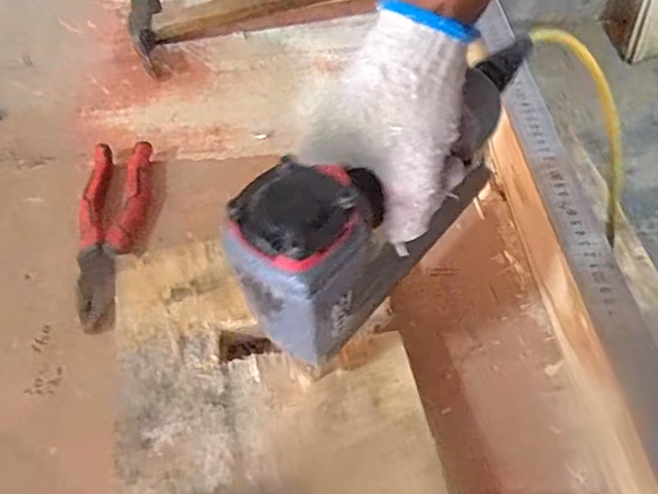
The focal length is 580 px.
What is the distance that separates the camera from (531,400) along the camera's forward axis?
1.372ft

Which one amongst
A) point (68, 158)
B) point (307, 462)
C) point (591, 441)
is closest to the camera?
point (307, 462)

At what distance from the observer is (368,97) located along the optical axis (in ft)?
0.964

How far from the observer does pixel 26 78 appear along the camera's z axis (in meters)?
0.660

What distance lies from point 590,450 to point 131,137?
49.4 cm

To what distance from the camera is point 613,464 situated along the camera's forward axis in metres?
0.380

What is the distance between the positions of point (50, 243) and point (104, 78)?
235 mm

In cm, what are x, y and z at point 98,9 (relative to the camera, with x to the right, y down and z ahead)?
(-29.0, -29.8, 73.3)

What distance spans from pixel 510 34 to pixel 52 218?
1.352 feet

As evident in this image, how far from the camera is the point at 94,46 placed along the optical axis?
0.688 metres

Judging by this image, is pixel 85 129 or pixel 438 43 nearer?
pixel 438 43

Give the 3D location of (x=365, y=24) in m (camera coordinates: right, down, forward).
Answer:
(0.044, -0.266, 0.699)

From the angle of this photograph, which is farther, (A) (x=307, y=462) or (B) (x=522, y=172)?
(B) (x=522, y=172)

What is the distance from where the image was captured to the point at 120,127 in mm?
603

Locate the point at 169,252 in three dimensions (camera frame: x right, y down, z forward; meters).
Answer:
(-0.125, 0.004, 0.460)

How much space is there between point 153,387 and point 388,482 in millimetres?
165

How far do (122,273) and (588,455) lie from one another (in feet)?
1.174

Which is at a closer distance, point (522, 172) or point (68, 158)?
point (522, 172)

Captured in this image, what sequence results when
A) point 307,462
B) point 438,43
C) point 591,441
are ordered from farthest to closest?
point 591,441, point 307,462, point 438,43

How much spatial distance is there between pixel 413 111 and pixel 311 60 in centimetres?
41.1

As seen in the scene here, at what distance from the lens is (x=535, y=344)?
437 mm

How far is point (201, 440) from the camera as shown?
1.215 ft

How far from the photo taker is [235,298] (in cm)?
43.1
